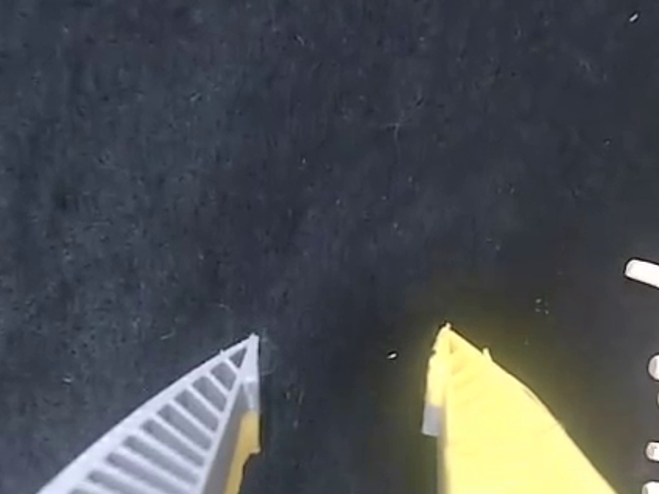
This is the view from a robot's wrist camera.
Q1. Give me the direct distance from the spot at pixel [447, 310] to the spot at pixel [513, 337].
1: 1.6 centimeters 2: 2.8 centimeters
A1. 1

Q2. please estimate depth for the spot at pixel [513, 337]
1: 9.1 centimeters 2: 15.7 centimeters
A2. 2

Q3. the camera and the spot at pixel [465, 167] more than 30 centimeters apart?
1: Yes 2: No
A3. 2

Q4. Straight-line distance, the spot at pixel [64, 398] to the spot at pixel [102, 136]?
1: 3.6 centimeters 2: 2.3 centimeters 3: 9.0 centimeters 4: 5.7 centimeters
A4. 4

Q5. Let me know the depth of the spot at pixel [599, 89].
1: 24.7 centimeters 2: 39.5 centimeters 3: 9.7 centimeters 4: 15.4 centimeters
A5. 4

Q6. The spot at pixel [64, 398] is how far from the camera?
1: 7.1 centimeters 2: 15.4 centimeters 3: 3.3 centimeters 4: 33.5 centimeters
A6. 2

Q7. What depth would a depth sensor at the camera report for the spot at pixel [447, 310]?
1: 15.6 centimeters 2: 10.7 centimeters
A7. 1

Q8. I need to know: is the spot at pixel [105, 52] over 10 centimeters from the camera?
1: Yes 2: No
A8. 1

